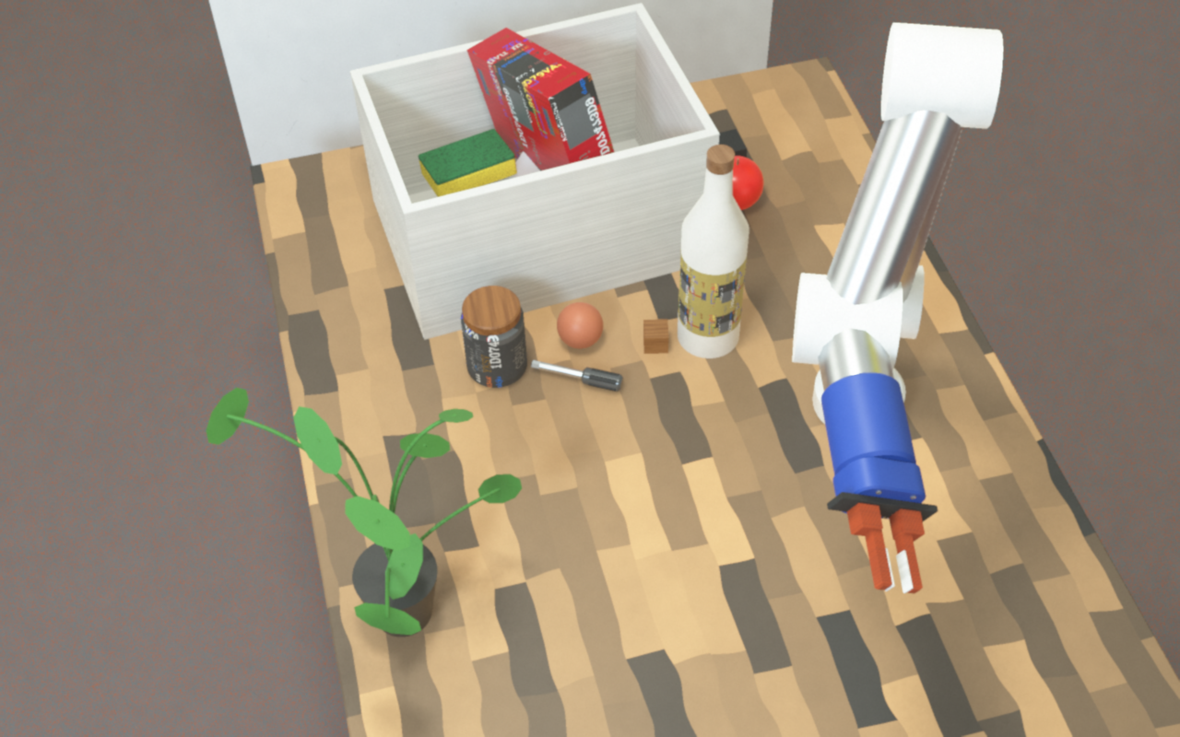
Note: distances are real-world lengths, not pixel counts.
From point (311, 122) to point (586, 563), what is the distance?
101.4 cm

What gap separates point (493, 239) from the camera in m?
1.756

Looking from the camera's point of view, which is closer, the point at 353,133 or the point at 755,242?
the point at 755,242

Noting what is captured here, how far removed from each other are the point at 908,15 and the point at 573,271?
5.539 ft

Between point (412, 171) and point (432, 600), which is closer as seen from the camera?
point (432, 600)

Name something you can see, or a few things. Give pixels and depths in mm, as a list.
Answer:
- bottle [713,263]: 1690 mm
- cube [655,336]: 1805 mm

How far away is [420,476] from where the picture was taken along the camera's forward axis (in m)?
1.718

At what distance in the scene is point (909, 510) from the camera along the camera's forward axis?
4.029 feet

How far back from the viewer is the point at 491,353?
5.707ft

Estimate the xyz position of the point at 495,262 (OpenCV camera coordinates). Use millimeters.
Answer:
(-113, -127, 1785)

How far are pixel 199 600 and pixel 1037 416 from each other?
55.86 inches

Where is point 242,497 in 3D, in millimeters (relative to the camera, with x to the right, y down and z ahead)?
(-574, 214, 2477)

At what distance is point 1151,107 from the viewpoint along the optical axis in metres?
3.038

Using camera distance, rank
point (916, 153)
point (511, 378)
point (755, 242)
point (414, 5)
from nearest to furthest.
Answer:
point (916, 153), point (511, 378), point (755, 242), point (414, 5)

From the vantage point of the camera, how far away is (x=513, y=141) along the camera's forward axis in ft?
6.217

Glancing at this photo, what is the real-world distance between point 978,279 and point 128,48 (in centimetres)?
183.9

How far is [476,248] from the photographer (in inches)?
69.14

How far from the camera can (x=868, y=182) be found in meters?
1.265
